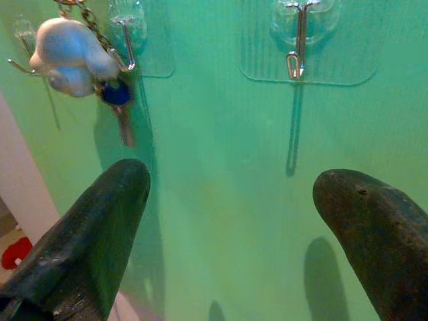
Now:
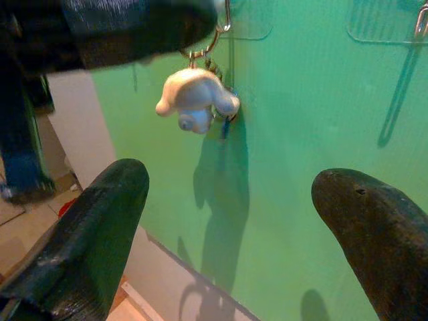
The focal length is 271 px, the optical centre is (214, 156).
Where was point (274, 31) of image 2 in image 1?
[177, 70]
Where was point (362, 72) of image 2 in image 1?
[260, 108]
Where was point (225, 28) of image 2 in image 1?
[130, 67]
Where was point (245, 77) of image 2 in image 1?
[160, 114]
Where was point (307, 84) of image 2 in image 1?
[216, 120]
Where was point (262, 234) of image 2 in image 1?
[203, 265]
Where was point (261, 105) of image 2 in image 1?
[179, 141]
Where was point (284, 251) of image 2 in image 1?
[226, 280]
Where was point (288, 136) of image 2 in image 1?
[209, 169]
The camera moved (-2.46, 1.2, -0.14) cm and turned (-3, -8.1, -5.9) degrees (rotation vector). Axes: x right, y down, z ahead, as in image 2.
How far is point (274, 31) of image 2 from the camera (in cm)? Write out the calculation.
Same point in image 1: (177, 70)
Lens distortion: small
Corrected for the turn = (177, 70) rotated by (3, 8.1, 5.9) degrees = (225, 53)
Shift in x = 225 - 274 = -49 px
Pixels from centre = 225 - 214 = 11 px
Depth = (focal length * move right - pixels from centre * move ahead) / shift = (271 * (-2.46) - 11 * (-0.14)) / (-49) = (-666.66 - (-1.54)) / (-49) = -665.12 / (-49) = 13.6 cm
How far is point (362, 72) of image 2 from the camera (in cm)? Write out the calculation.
Same point in image 1: (260, 108)
Lens distortion: small
Corrected for the turn = (260, 108) rotated by (3, 8.1, 5.9) degrees = (307, 98)
Shift in x = 307 - 362 = -55 px
Pixels from centre = 307 - 214 = 93 px
Depth = (focal length * move right - pixels from centre * move ahead) / shift = (271 * (-2.46) - 93 * (-0.14)) / (-55) = (-666.66 - (-13.02)) / (-55) = -653.64 / (-55) = 11.9 cm
